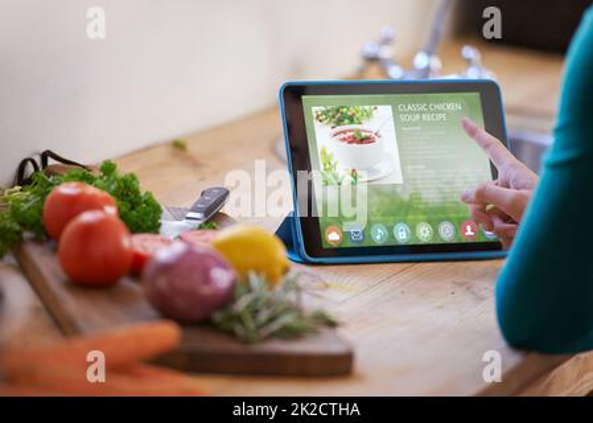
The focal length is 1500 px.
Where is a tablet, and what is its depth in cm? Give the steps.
Location: (388, 167)
Opposite edges: (291, 167), (494, 169)
Apparent size = √((494 − 291)² + (169 − 167)²) = 203 px
Physical size ≈ 22.7 cm
Depth = focal length × physical size / apparent size = 1500 × 22.7 / 203 = 167.7 cm
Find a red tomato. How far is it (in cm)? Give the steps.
Location: (95, 249)
Opposite edges: (90, 284), (101, 210)
Apparent size = √((101 − 90)² + (284 − 210)²) = 75 px
Physical size ≈ 7.1 cm
Depth = focal length × physical size / apparent size = 1500 × 7.1 / 75 = 142.0 cm
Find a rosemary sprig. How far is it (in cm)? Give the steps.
Location: (270, 312)
Opposite edges: (215, 312), (334, 319)
Apparent size = √((334 − 215)² + (319 − 312)²) = 119 px
Physical size ≈ 11.0 cm
Depth = focal length × physical size / apparent size = 1500 × 11.0 / 119 = 138.7 cm
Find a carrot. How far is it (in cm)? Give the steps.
Location: (111, 385)
Opposite edges: (13, 380), (197, 384)
Apparent size = √((197 − 13)² + (384 − 380)²) = 184 px
Physical size ≈ 16.1 cm
Depth = focal length × physical size / apparent size = 1500 × 16.1 / 184 = 131.3 cm
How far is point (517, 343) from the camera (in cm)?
145.3
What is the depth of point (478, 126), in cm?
172.8
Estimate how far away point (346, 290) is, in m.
1.569
